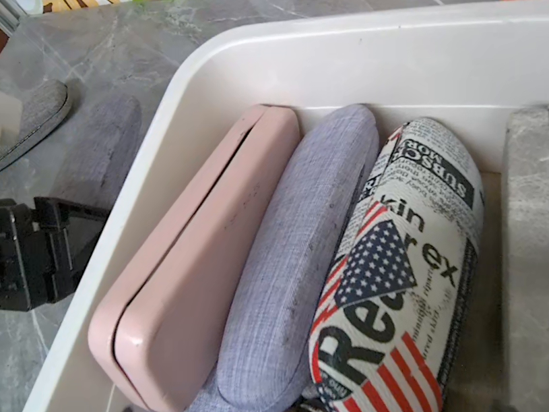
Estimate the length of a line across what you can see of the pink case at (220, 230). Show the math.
Real span ≈ 16.0 cm
Opposite edges: (123, 390), (293, 113)
Apparent span = sqrt((293 - 123)^2 + (390 - 113)^2) = 325 px
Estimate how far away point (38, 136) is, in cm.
55.9
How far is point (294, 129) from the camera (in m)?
0.272
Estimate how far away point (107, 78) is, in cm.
59.2
